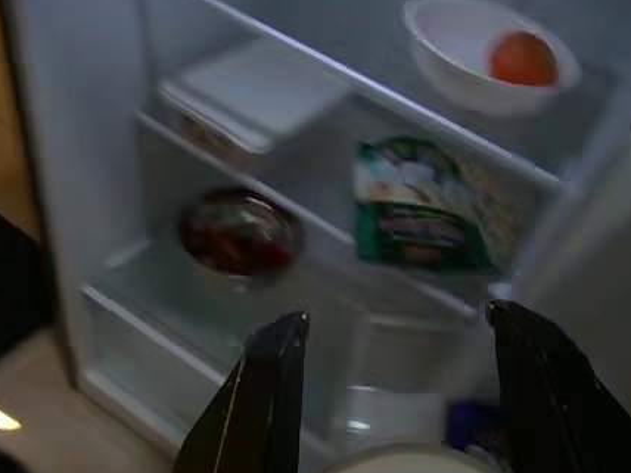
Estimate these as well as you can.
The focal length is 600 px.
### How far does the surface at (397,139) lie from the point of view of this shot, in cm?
Around 60.0 cm.

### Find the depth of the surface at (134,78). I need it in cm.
Around 58.5 cm.

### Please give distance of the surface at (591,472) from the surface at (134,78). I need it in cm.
Around 58.5 cm.

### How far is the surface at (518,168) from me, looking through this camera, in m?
Around 0.451 m.

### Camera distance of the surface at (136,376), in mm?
Around 844 mm.

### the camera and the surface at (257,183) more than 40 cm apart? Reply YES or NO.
YES.

